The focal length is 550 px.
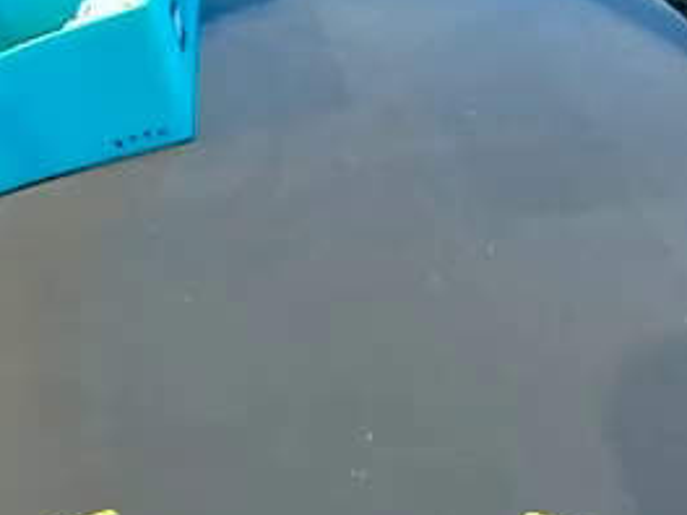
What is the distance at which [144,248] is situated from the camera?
396 mm

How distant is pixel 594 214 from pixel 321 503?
28.4 cm

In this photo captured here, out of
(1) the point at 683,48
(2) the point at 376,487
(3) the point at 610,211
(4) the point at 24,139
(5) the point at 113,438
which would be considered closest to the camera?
(2) the point at 376,487

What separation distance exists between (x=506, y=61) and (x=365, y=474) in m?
0.43

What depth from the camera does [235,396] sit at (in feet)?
1.03

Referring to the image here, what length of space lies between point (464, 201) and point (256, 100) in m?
0.23

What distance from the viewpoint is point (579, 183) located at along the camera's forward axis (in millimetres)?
407

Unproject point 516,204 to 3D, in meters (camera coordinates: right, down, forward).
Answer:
(0.129, -0.041, 0.396)

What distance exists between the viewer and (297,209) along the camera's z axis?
1.335 feet

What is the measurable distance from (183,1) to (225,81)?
0.11m

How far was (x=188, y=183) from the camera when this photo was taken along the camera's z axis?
437mm

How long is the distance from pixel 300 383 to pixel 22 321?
0.733ft

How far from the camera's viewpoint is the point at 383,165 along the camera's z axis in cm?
43.1

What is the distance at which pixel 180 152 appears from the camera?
1.517ft

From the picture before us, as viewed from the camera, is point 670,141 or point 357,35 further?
point 357,35

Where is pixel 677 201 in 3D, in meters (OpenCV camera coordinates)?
(0.274, -0.052, 0.392)

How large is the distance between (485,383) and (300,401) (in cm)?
10.9

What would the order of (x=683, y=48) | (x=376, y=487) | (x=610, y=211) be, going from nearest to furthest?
1. (x=376, y=487)
2. (x=610, y=211)
3. (x=683, y=48)

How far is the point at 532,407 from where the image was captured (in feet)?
0.97

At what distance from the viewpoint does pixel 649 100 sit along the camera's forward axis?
479mm

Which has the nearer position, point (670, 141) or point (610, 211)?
point (610, 211)

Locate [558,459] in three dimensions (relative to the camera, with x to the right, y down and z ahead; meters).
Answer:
(0.121, 0.110, 0.276)

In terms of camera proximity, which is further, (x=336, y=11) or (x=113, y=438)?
(x=336, y=11)
